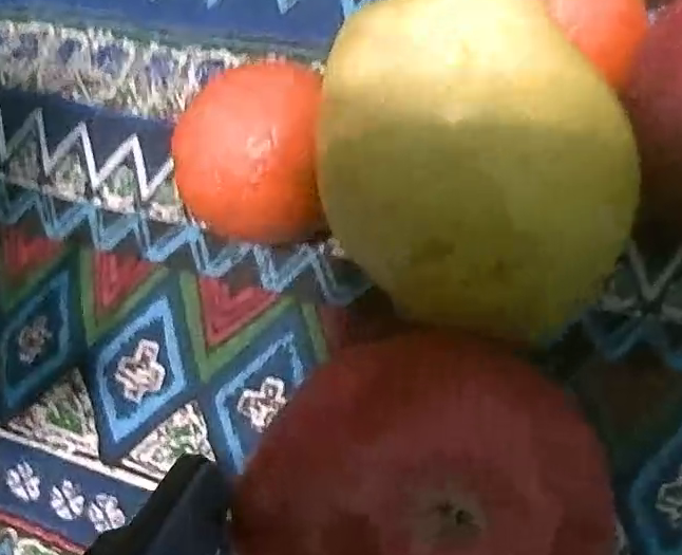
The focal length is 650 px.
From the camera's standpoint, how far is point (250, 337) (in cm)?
17.0

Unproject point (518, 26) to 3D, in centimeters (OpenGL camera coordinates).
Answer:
(2.8, 4.2, -10.0)

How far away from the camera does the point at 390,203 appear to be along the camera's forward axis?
11.1 centimetres

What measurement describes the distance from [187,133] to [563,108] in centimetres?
8.6

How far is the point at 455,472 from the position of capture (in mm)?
96

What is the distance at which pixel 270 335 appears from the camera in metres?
0.169

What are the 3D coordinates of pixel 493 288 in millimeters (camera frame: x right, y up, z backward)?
(26, -2, -111)

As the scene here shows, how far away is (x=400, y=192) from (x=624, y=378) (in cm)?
8.0

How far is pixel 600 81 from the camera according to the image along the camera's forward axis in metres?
0.106

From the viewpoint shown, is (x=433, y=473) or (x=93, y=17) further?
(x=93, y=17)

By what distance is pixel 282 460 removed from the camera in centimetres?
10.8

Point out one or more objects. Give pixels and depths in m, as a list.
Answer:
- round red apple (423,512): 0.095 m
- yellow-green pear (473,152): 0.101 m

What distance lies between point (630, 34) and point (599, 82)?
0.038 metres

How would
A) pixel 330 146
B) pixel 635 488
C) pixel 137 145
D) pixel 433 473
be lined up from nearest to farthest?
1. pixel 433 473
2. pixel 330 146
3. pixel 635 488
4. pixel 137 145

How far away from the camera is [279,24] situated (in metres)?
0.191

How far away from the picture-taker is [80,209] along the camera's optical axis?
18.6 centimetres

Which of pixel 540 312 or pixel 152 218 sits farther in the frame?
pixel 152 218
